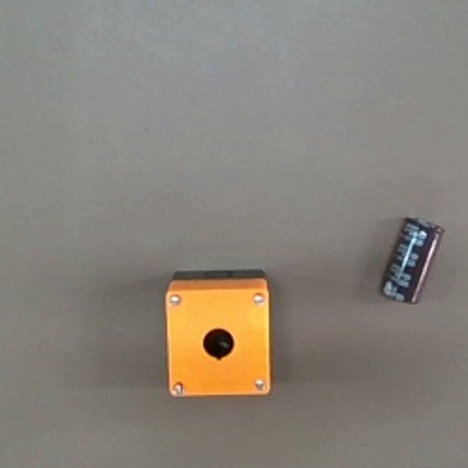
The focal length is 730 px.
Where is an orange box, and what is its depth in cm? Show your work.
Location: (218, 311)
Opposite edges: (168, 333), (267, 333)
Size in the image = 267 − 168 = 99 px
True size ≈ 7.0 cm
Distance from the camera = focal length × true size ÷ size in the image = 730 × 7.0 ÷ 99 = 51.6 cm
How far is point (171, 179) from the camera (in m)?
0.557
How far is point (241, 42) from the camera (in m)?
0.541
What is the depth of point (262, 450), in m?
0.597
